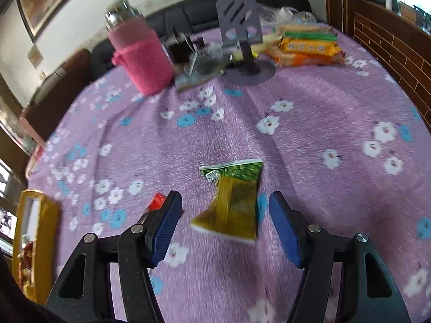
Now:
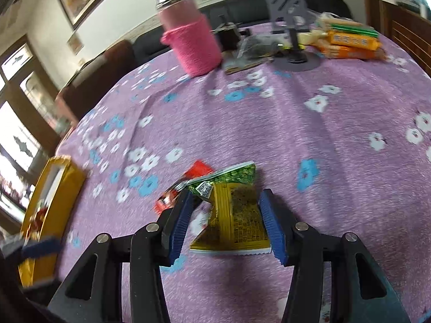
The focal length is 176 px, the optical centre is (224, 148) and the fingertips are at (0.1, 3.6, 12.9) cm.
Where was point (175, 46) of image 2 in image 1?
[126, 67]
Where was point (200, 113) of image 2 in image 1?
[155, 142]
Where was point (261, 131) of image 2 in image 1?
[213, 160]
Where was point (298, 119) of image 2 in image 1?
[250, 144]
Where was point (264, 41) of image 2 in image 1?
[215, 54]
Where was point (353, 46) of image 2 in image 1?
[309, 53]
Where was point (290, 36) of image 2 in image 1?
[241, 49]
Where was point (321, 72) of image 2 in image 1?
[274, 85]
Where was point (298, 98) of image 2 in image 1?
[249, 120]
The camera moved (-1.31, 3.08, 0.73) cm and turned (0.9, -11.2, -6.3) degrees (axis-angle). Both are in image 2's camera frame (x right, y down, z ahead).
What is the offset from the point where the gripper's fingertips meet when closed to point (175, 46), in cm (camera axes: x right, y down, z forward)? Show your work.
In image 1: (126, 67)
Lens distortion: large, but it mostly cancels out here
Without the rotation = (126, 67) rotated by (-0.9, 11.2, 6.3) degrees = (176, 69)
Disparity in y = 69 - 46 = 23 px
Pixels from centre = 69 - 148 = -79 px
Depth = (focal length * move down - pixels from centre * move ahead) / disparity = (176 * 3.08 - (-79) * 0.73) / 23 = (542.08 - (-57.67)) / 23 = 599.75 / 23 = 26.1 cm
Right of the camera: about -8.5 cm
Down from the camera: about -17.7 cm
Offset = (right, down, depth) - fingertips = (-8.5, -17.7, 26.1) - (0.1, 3.6, 12.9) = (-8.6, -21.3, 13.2) cm
Between the fingers? no
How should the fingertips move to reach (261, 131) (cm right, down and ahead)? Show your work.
In image 1: (213, 160)
Lens distortion: small
Without the rotation = (213, 160) rotated by (-0.9, 11.2, 6.3) degrees = (246, 163)
Disparity in y = 163 - 131 = 32 px
Pixels from centre = 163 - 148 = 15 px
Depth = (focal length * move down - pixels from centre * move ahead) / disparity = (176 * 3.08 - 15 * 0.73) / 32 = (542.08 - 10.95) / 32 = 531.13 / 32 = 16.6 cm
Right of the camera = (x - centre x) * depth / focal length = (261 - 224) * 16.6 / 176 = 3.5 cm
Down from the camera = (y - centre y) * depth / focal length = (131 - 148) * 16.6 / 176 = -1.6 cm
Offset = (right, down, depth) - fingertips = (3.5, -1.6, 16.6) - (0.1, 3.6, 12.9) = (3.4, -5.2, 3.7) cm
Between the fingers? no
